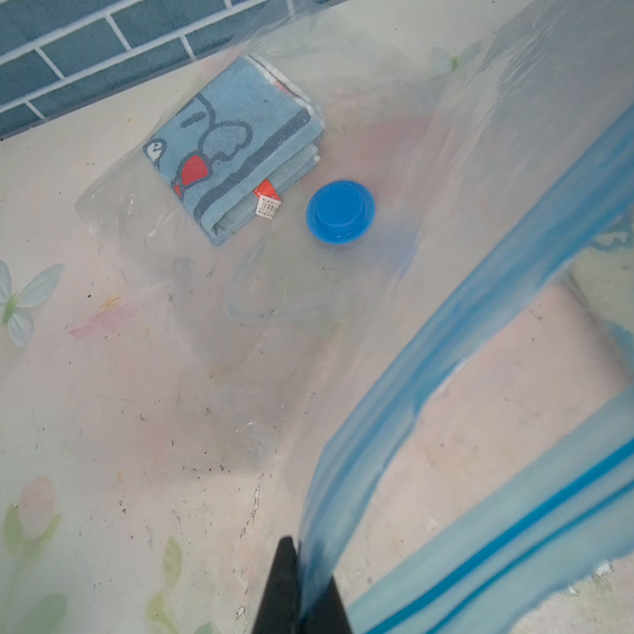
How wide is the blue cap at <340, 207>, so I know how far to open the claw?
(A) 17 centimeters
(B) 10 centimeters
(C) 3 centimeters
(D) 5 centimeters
(D) 5 centimeters

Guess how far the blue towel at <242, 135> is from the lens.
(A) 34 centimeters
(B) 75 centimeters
(A) 34 centimeters

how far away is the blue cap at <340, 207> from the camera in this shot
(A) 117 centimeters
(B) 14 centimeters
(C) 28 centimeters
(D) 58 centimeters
(C) 28 centimeters

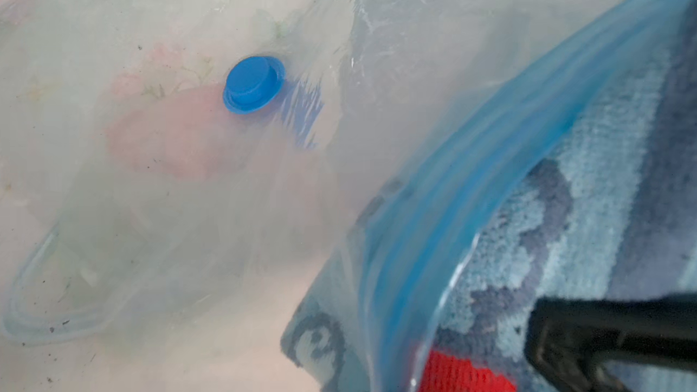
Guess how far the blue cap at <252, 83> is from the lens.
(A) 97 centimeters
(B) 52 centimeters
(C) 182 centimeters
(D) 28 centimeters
(D) 28 centimeters

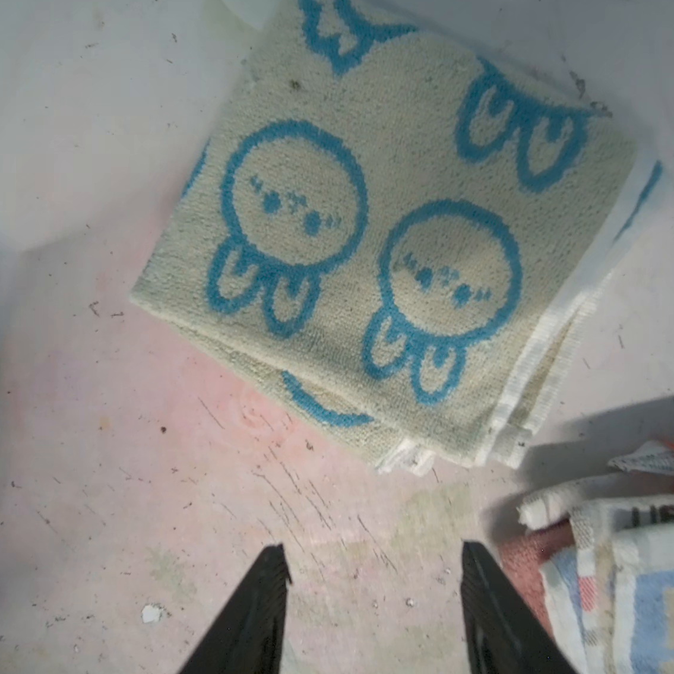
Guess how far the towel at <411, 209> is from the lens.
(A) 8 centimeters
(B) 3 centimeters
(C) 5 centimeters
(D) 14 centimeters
(D) 14 centimeters

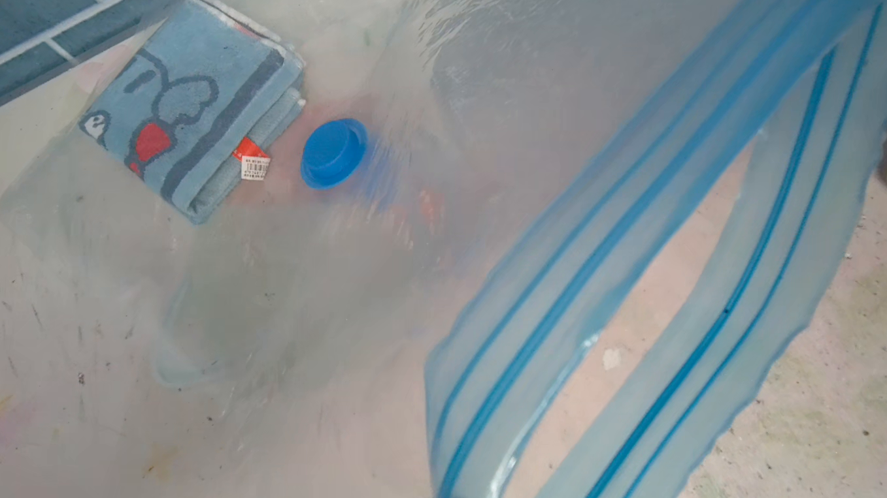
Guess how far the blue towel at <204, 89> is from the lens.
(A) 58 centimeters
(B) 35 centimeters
(B) 35 centimeters

